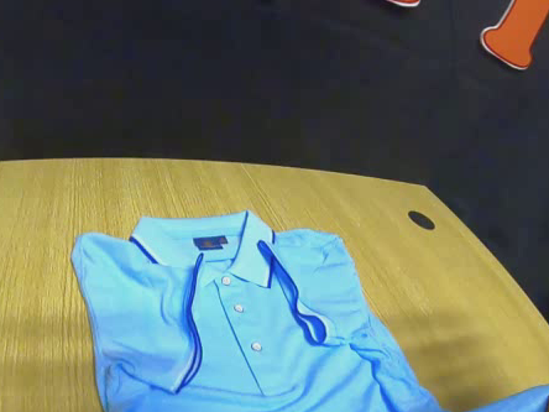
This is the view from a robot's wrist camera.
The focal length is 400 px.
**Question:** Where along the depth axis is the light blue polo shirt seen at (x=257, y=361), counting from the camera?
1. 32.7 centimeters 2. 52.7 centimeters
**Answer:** 1.

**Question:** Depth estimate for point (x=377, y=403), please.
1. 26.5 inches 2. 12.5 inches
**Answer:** 2.

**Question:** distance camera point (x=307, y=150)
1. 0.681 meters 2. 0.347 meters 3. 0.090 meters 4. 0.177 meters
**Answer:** 1.

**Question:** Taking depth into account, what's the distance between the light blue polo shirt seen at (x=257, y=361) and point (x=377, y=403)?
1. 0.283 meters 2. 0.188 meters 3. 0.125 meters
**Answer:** 3.

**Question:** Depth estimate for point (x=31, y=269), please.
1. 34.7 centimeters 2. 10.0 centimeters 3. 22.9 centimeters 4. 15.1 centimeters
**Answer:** 1.

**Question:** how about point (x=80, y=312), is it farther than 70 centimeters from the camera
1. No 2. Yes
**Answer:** 1.

